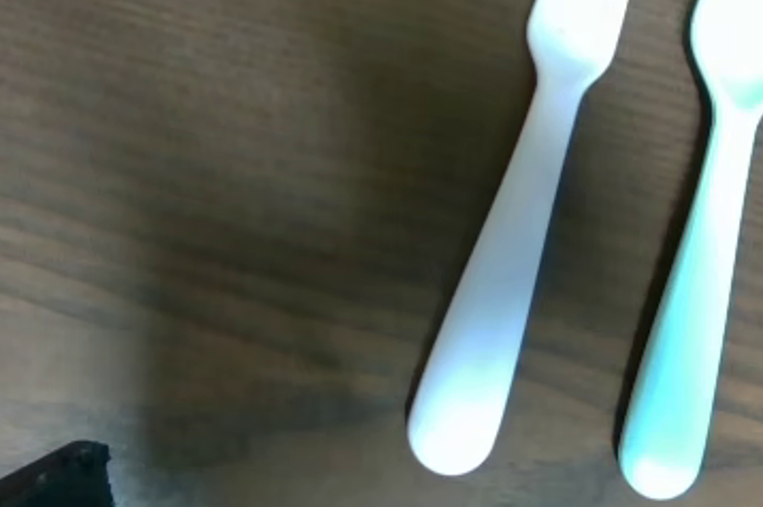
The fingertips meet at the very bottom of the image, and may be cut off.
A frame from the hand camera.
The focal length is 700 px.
Input: how much left or right till im lined up with the white fork
Use inches.
Output: right by 1 in
Input: How far forward until the jaws are level with the white fork, in inches?
Output: approx. 4 in
